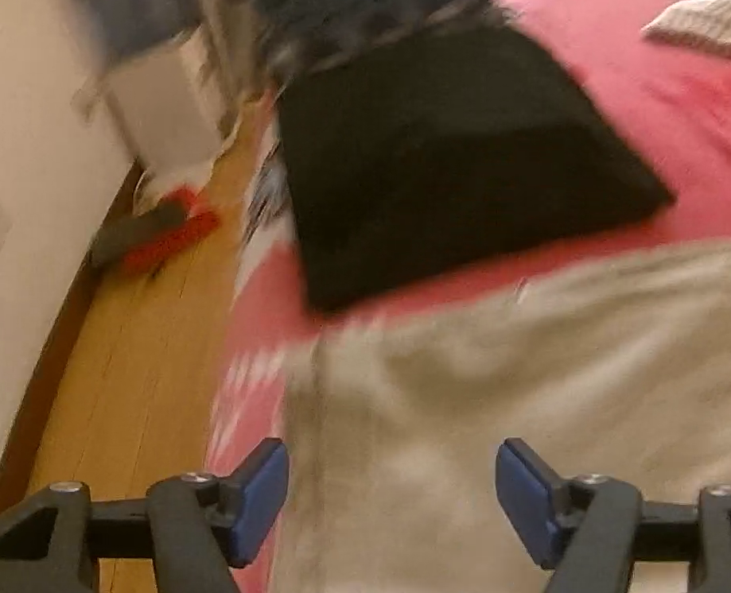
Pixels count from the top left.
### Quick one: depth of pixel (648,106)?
Around 41.8 centimetres

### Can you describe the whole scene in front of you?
A black cloth and a beige cloth are laid out on a red and pink cover, with a dark patterned item beyond the black one. To the left is a strip of wooden floor beside a pale wall, with a red and dark object lying on it. Two gripper fingers with blue inner pads show at the bottom of the view.

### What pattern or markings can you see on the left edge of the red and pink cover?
It has pale, whitish streaks along its left edge.

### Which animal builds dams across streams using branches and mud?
Beavers build dams across streams using branches and mud.

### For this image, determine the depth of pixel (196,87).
Around 145.3 centimetres

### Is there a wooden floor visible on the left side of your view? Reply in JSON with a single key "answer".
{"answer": "yes"}

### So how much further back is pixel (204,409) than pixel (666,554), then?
Around 85.8 centimetres

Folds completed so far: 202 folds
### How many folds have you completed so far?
I have completed 202 folds so far.

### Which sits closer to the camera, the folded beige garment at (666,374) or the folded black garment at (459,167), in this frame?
The folded beige garment

